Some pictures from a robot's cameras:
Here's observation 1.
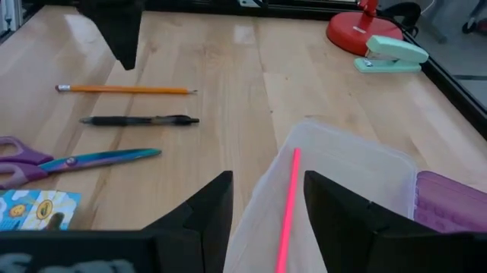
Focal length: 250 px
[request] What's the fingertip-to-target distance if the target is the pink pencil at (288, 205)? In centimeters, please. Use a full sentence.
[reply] The distance separating the pink pencil at (288, 205) from the fingertips is 15.3 centimetres.
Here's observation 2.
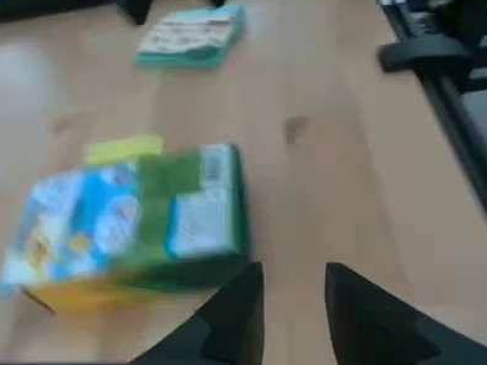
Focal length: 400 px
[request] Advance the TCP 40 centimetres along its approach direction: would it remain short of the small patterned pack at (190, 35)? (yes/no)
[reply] No.
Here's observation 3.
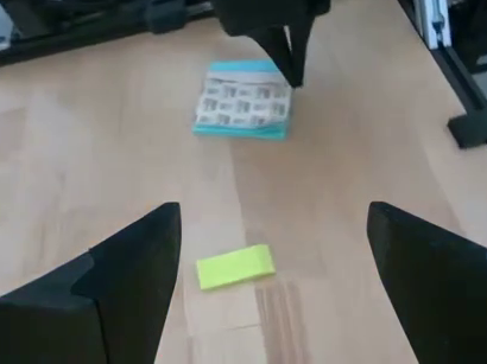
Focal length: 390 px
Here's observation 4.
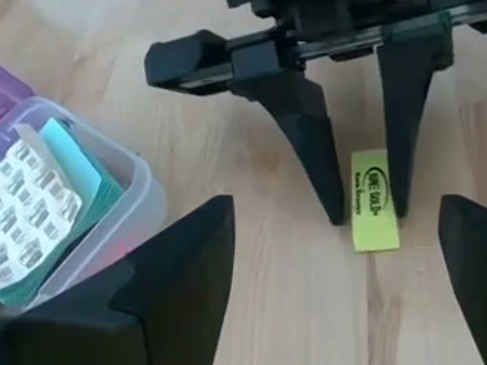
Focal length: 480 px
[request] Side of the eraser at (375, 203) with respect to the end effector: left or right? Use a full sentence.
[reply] The eraser at (375, 203) is positioned to the gripper's right.
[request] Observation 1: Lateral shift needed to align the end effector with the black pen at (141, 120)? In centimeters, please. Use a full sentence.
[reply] With respect to the gripper tips, the lateral displacement of the black pen at (141, 120) is 13.9 centimetres to the left.
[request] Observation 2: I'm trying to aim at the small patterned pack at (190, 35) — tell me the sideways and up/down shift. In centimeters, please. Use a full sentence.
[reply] In the plane normal to the approach direction, the tool must move to align with the small patterned pack at (190, 35) by 7.0 centimetres to the left and 8.1 centimetres up.
